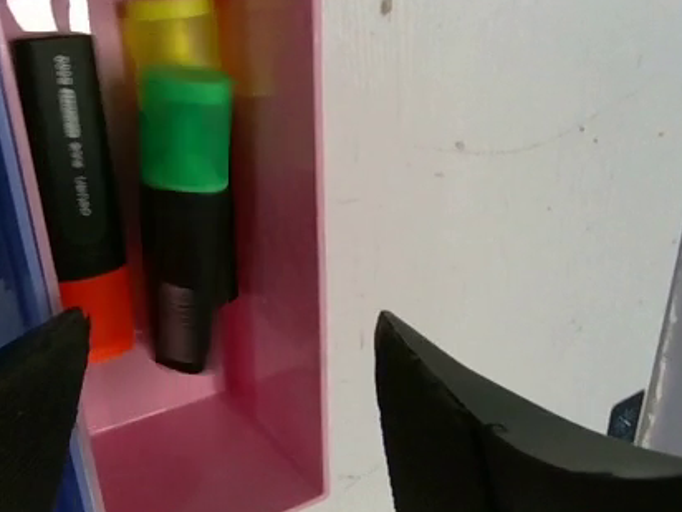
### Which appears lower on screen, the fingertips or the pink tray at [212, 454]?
the pink tray at [212, 454]

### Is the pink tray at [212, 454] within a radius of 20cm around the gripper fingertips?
yes

